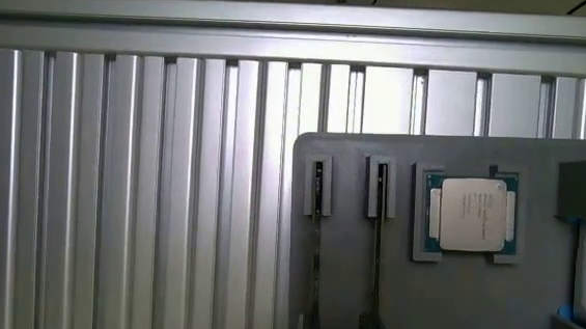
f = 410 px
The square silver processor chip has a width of 38 millimeters.
